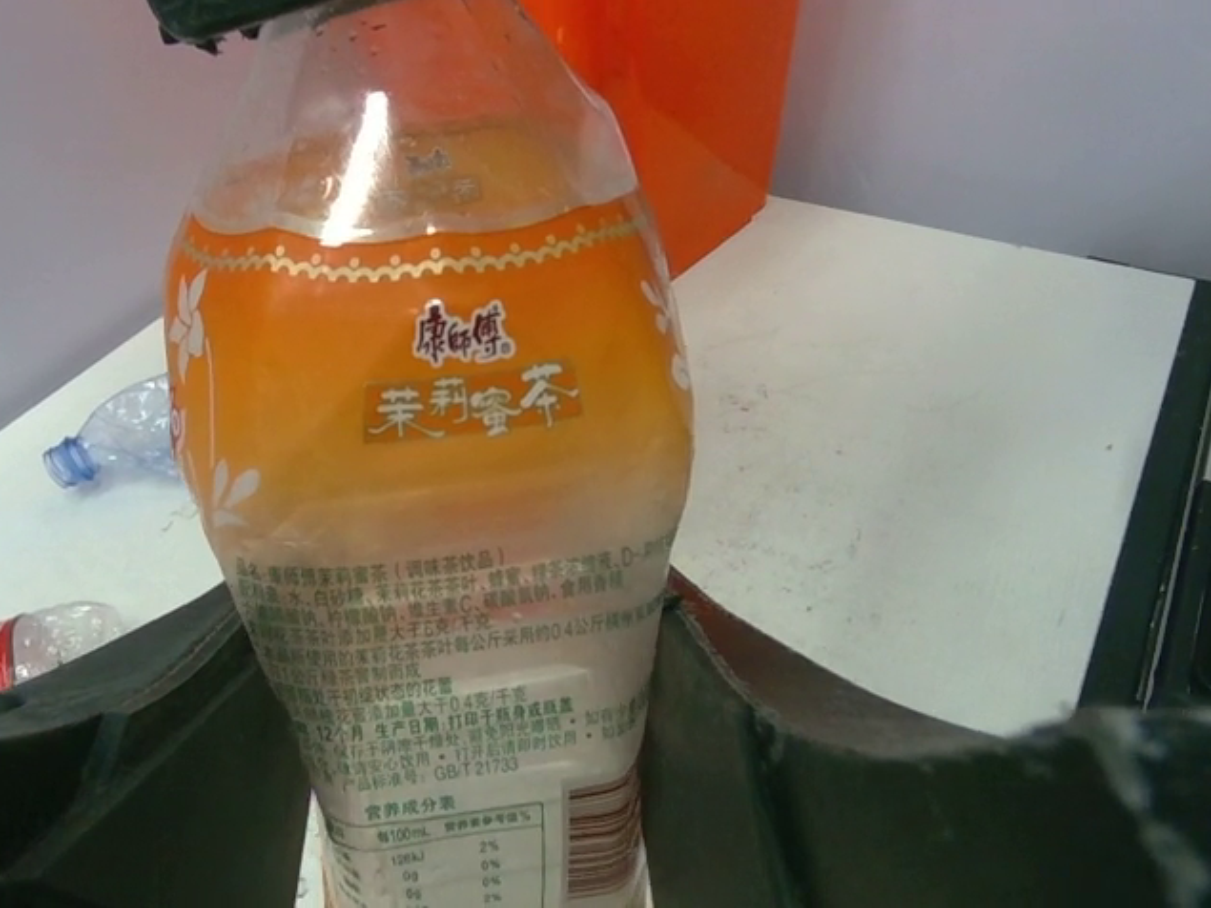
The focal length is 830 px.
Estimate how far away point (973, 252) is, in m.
0.629
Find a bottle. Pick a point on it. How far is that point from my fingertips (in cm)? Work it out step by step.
Where the fingertips would meet: pixel (472, 554), depth ≈ 14.9 cm
Bottle: pixel (430, 374), depth ≈ 8.6 cm
Ahead = object depth - fingertip depth = 8.6 - 14.9 = -6.3 cm
Right of the fingertips ≈ -0.2 cm
Down from the fingertips ≈ -2.6 cm
Total distance = √(ahead² + right² + down²) = √((-6.3)² + (-0.2)² + (-2.6)²) = 6.8 cm
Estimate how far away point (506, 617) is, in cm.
9.8
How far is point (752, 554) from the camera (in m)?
0.465
